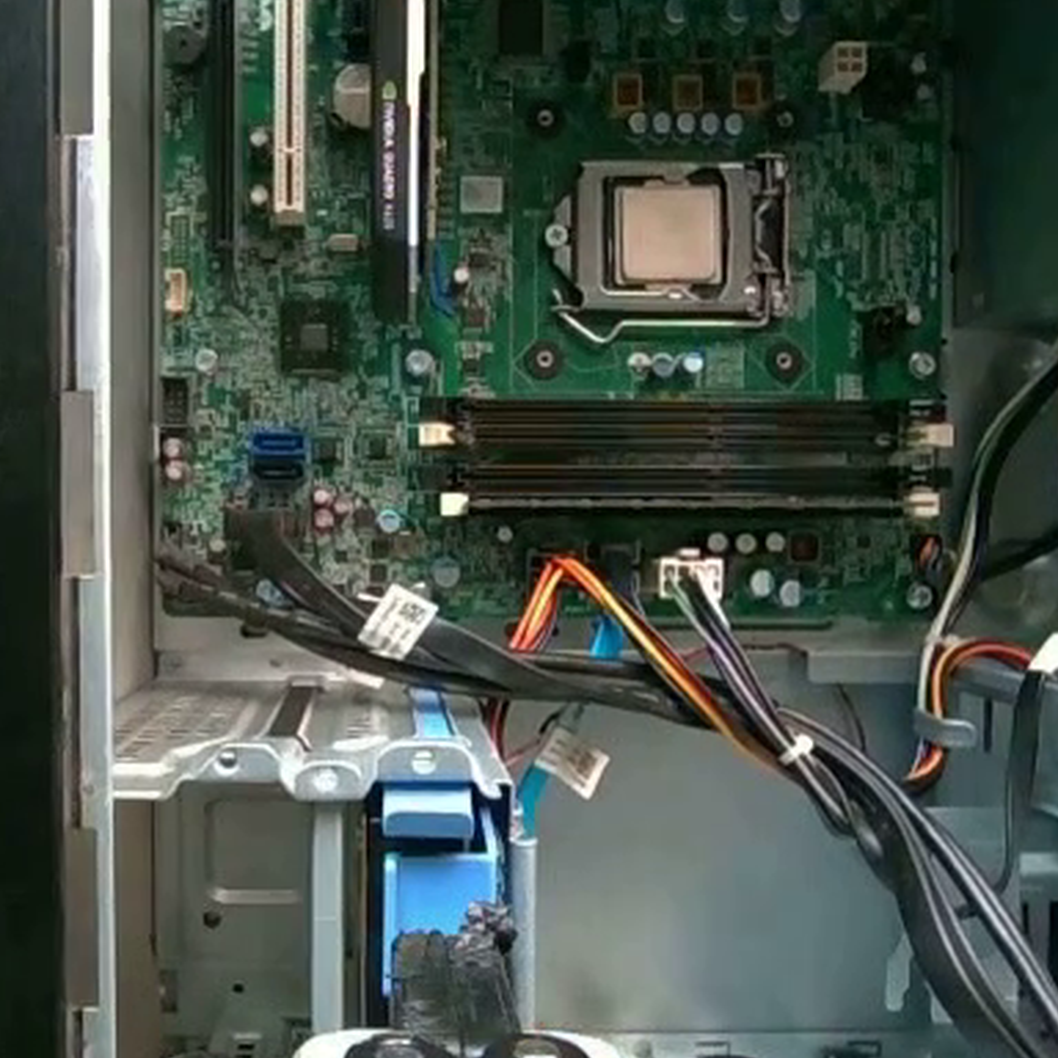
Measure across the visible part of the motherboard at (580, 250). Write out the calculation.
True size ≈ 24.4 cm
Endpoints: (161, 250), (943, 250)
Apparent size = 943 - 161 = 782 px
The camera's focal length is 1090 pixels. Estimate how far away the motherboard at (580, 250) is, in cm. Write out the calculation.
Depth = focal length * true size / apparent size = 1090 * 24.4 / 782 = 34.0 cm
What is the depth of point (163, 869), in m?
0.353
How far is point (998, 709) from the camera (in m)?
0.300
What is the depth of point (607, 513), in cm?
33.3
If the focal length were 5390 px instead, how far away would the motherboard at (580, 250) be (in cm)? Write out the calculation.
Depth = focal length * true size / apparent size = 5390 * 24.4 / 782 = 168.2 cm
